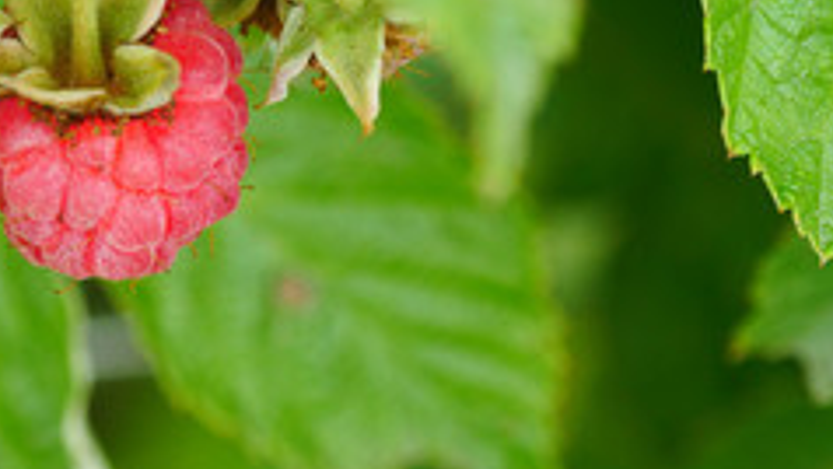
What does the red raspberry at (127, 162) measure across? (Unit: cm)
1.9cm
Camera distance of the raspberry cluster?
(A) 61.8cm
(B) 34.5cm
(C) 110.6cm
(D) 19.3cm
D
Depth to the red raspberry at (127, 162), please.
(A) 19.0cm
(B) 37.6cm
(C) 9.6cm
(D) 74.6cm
A
